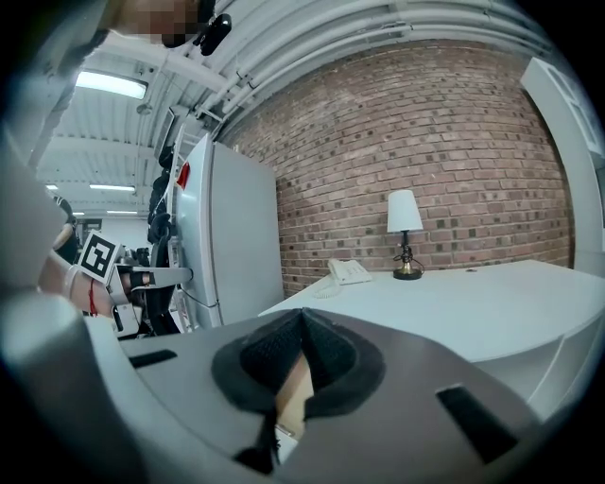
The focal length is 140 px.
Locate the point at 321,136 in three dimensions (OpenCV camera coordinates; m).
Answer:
(0.140, -0.709, 0.845)

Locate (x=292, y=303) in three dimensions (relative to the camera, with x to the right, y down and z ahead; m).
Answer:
(-0.029, 0.211, 0.446)

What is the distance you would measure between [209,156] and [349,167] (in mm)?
756

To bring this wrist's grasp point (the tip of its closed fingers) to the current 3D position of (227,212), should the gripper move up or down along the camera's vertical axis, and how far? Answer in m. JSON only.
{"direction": "up", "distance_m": 0.191}

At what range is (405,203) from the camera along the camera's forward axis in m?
0.50

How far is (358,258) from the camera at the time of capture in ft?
2.51

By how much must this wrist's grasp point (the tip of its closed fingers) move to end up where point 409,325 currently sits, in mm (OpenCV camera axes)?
(246, 136, 135)

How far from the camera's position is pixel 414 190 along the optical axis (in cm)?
59.1

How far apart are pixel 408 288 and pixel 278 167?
1136 mm

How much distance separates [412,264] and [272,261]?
803mm

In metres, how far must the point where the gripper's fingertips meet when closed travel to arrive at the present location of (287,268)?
0.95

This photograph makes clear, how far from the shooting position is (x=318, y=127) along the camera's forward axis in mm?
855

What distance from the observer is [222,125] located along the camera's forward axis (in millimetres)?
1391

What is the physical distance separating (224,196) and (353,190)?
2.270 ft

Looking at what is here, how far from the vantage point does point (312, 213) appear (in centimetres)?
91.5

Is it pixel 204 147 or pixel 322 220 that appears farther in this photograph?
pixel 322 220

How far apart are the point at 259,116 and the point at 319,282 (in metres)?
1.68

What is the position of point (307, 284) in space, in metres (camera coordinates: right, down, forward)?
(0.043, 0.303, 0.953)

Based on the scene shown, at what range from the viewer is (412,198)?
0.49 m

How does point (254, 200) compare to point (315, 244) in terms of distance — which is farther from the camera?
point (315, 244)

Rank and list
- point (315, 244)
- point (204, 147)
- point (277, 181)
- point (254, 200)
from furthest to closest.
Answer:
point (277, 181), point (315, 244), point (254, 200), point (204, 147)

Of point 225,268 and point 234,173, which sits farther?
point 234,173

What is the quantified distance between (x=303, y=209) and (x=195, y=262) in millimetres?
707

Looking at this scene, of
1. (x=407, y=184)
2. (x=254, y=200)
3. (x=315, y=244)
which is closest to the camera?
(x=407, y=184)

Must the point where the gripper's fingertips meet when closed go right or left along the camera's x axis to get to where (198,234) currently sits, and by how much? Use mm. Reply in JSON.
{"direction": "left", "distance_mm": 442}

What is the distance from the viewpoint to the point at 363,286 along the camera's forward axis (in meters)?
0.52

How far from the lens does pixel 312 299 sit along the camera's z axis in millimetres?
471
